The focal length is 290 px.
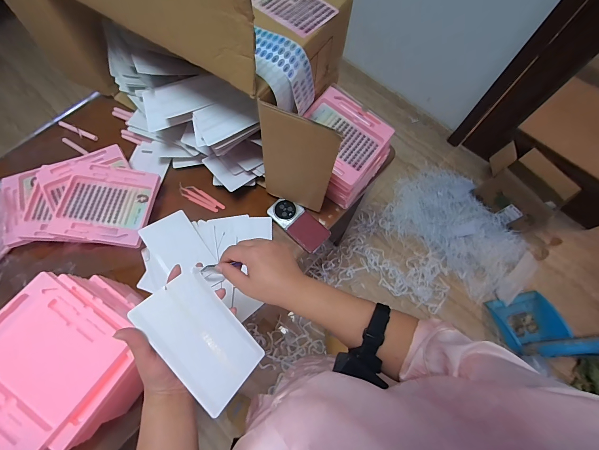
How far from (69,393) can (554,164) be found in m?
2.075

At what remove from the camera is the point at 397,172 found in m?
1.748

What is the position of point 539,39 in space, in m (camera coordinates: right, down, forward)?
(1.117, -0.866, 1.351)

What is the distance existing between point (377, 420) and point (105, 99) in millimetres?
1087

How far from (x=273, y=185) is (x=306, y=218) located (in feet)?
0.402

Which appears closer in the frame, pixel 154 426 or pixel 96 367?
pixel 154 426

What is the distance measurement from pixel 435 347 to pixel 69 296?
556 millimetres

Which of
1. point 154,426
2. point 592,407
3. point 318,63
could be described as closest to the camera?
point 592,407

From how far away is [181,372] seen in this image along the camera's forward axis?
0.373 metres

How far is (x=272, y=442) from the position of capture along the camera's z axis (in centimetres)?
32.2

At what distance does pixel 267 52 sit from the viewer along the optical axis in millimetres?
518

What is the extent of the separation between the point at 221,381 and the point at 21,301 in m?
0.358

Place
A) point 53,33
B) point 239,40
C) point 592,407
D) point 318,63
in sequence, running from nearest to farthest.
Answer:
point 592,407 < point 239,40 < point 318,63 < point 53,33

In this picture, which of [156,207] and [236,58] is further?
[156,207]

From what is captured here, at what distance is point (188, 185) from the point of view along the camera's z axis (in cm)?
79.1

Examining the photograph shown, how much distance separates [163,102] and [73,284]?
44.1cm

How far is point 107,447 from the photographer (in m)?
0.682

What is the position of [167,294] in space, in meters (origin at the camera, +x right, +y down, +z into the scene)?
(-0.181, 0.096, 0.400)

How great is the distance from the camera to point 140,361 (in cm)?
35.7

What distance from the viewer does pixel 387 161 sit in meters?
0.877

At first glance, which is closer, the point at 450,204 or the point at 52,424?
the point at 52,424

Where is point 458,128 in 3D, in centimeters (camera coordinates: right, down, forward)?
(99.1, -59.8, 180.7)

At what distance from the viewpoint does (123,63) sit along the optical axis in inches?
28.99
